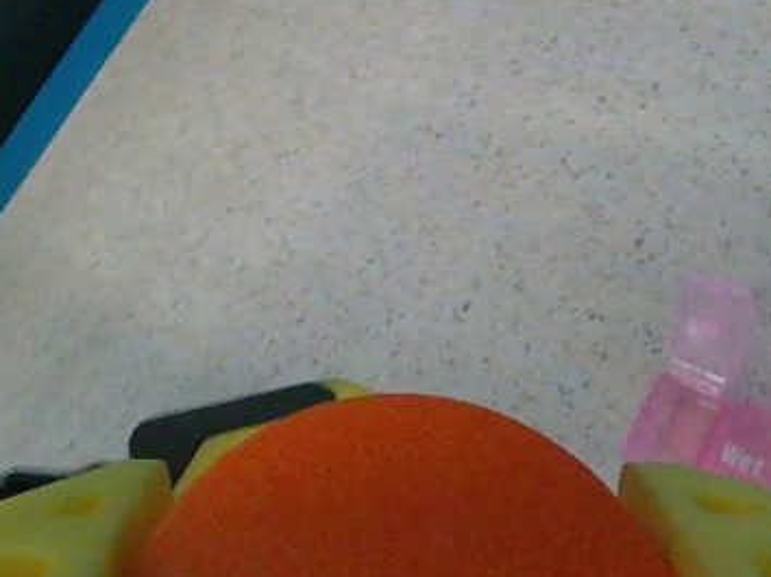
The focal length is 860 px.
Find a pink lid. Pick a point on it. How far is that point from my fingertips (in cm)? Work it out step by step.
Where the fingertips would meet: at (399, 508), depth: about 9.3 cm
Pink lid: at (715, 329), depth: about 31.0 cm
Forward = object depth - fingertip depth = 31.0 - 9.3 = 21.7 cm
Right of the fingertips: about 11.8 cm
Down from the fingertips: about 1.6 cm
Straight-line distance = sqrt(forward^2 + right^2 + down^2) = sqrt(21.7^2 + 11.8^2 + 1.6^2) = 24.8 cm
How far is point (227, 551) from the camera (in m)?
0.07
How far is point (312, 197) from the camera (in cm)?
49.0
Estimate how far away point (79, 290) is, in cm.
54.8
